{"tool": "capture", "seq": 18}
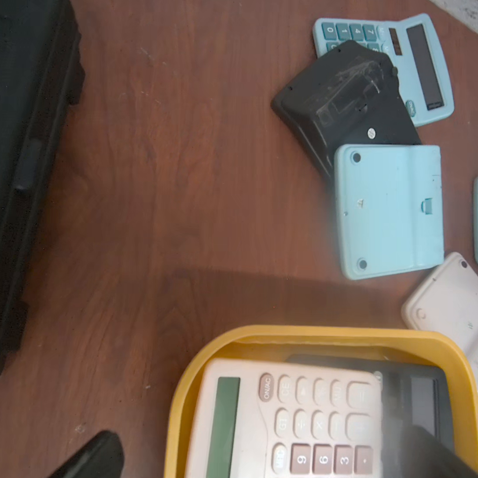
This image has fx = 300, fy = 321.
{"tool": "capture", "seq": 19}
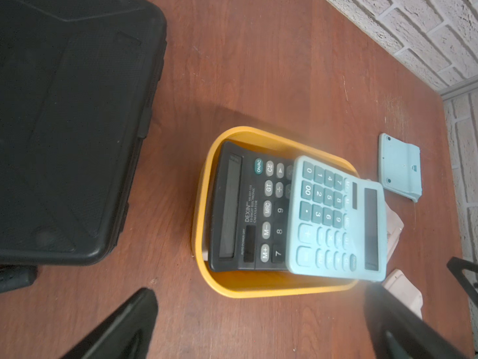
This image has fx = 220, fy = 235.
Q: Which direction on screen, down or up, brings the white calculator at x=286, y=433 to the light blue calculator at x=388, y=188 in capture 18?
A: up
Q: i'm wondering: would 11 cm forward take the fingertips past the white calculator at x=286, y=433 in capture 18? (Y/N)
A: Y
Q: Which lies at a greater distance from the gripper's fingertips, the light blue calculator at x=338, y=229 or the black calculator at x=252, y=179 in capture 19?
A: light blue calculator
